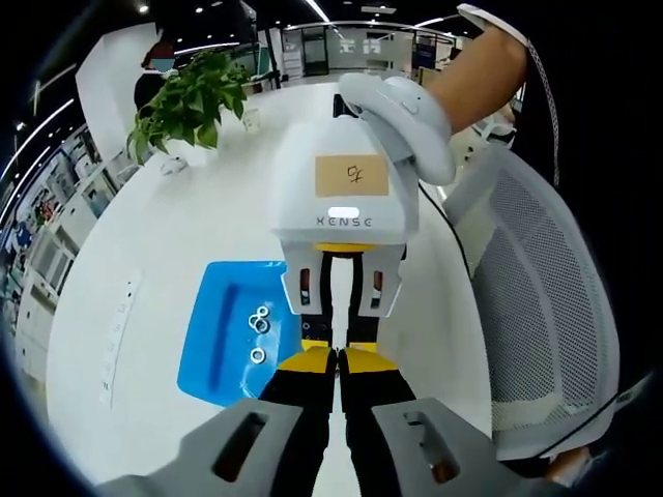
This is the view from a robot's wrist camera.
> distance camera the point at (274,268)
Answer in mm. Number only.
246
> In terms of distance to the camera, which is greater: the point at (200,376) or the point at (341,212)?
point at (200,376)
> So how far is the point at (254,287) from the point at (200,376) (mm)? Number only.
140
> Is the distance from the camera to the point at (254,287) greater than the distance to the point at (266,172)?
no
